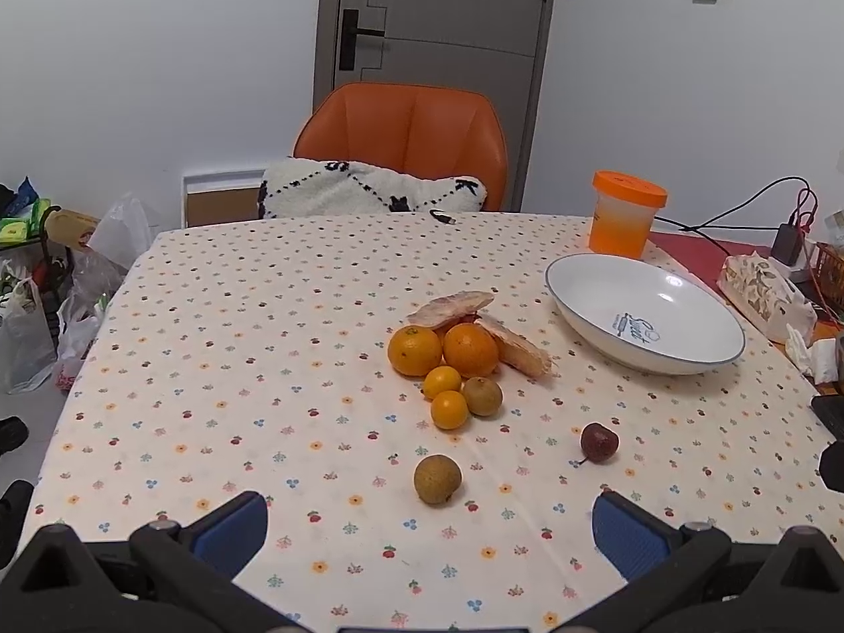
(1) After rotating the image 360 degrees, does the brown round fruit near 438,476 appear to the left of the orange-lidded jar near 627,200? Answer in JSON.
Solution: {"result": "yes"}
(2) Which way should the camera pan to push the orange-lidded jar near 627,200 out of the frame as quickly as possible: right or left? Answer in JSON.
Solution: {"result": "left"}
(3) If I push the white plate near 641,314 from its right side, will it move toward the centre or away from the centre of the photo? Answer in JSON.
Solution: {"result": "toward the centre"}
